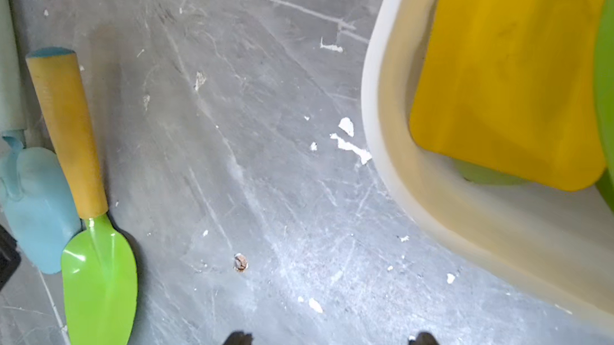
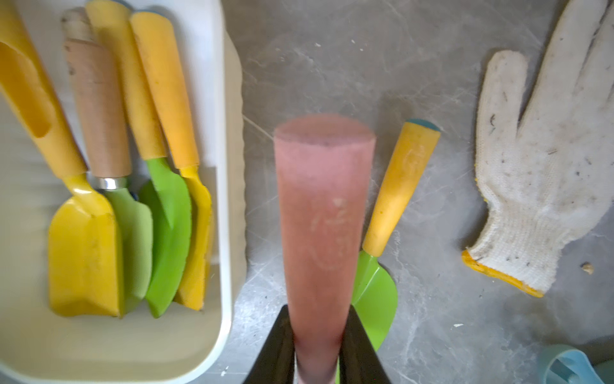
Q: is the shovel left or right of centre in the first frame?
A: left
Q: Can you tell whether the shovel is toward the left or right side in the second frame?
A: left
